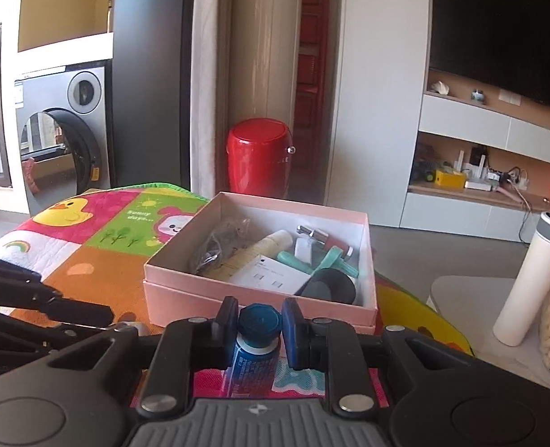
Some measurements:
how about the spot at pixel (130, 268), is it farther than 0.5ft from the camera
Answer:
yes
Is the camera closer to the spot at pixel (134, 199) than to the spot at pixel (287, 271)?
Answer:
no
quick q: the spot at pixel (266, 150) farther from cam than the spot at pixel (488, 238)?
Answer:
no
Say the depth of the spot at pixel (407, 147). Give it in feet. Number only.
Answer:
5.4
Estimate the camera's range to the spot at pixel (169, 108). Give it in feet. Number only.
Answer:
4.0
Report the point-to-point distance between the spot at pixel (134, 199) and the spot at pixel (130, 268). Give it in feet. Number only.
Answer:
0.7
